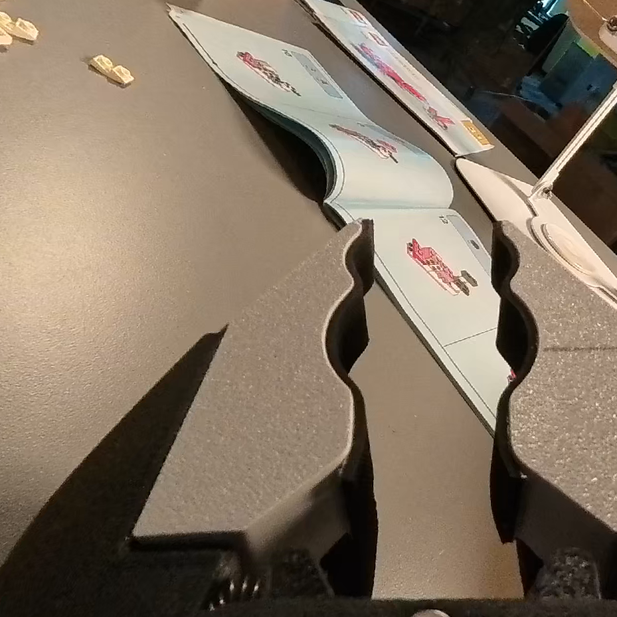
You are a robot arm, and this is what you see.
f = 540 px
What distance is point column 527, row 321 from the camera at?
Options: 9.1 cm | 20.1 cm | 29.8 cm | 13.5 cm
9.1 cm
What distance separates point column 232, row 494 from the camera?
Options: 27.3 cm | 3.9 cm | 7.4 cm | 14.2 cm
7.4 cm
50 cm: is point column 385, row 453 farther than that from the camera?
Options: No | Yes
No
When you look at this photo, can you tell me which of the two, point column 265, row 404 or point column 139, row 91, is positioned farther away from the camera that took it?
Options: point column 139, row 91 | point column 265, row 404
point column 139, row 91
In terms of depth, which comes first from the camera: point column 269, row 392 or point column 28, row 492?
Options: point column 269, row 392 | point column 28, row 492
point column 269, row 392
